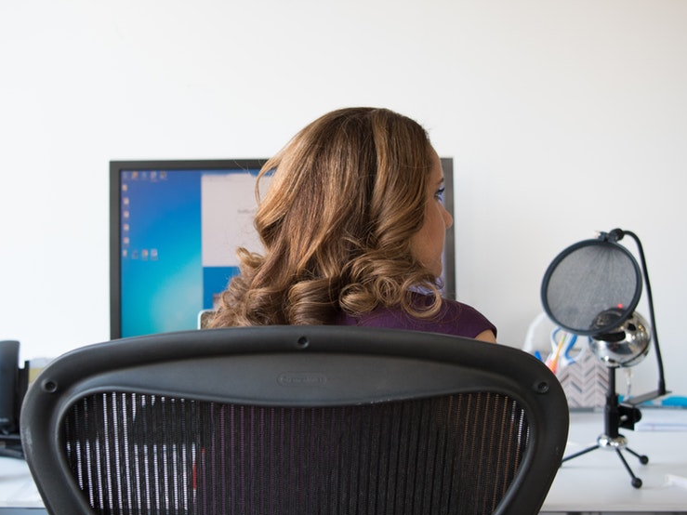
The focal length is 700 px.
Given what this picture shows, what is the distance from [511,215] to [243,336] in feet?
4.67

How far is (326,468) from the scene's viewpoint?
617 mm

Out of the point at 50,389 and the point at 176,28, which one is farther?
the point at 176,28

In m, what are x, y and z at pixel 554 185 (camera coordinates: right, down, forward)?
(0.55, -0.19, 1.88)

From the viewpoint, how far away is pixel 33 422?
0.59m

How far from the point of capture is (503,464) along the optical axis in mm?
658

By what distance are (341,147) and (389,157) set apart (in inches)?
2.5

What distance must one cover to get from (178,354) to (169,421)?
0.07 m

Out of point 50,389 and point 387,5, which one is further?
point 387,5

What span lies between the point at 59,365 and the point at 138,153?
4.40 ft

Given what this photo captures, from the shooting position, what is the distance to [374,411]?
0.61 m

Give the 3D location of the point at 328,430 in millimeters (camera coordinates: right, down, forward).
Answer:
(-13, 149, 608)

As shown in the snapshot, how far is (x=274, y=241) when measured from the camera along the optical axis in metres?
0.93

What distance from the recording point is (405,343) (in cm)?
58

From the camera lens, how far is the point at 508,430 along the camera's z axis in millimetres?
647

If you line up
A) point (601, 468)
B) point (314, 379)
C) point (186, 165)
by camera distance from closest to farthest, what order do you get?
point (314, 379), point (601, 468), point (186, 165)

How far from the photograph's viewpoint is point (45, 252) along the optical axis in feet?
6.03

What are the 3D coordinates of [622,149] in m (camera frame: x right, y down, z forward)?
(0.73, -0.28, 1.88)

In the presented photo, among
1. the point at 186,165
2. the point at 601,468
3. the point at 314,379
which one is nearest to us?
the point at 314,379

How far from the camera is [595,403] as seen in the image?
166 cm

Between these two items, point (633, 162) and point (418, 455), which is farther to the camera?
point (633, 162)

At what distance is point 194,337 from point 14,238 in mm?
1482

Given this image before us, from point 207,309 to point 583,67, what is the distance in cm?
115
